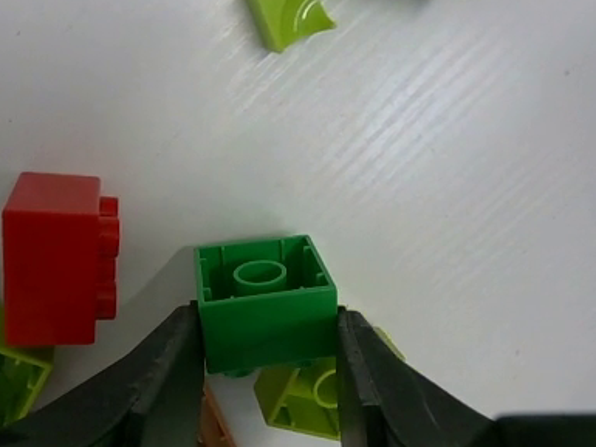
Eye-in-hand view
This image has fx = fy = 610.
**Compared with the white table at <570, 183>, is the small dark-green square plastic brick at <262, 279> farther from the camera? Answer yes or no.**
No

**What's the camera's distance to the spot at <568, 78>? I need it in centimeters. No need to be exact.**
18

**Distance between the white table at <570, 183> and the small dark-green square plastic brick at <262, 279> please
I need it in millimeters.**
110

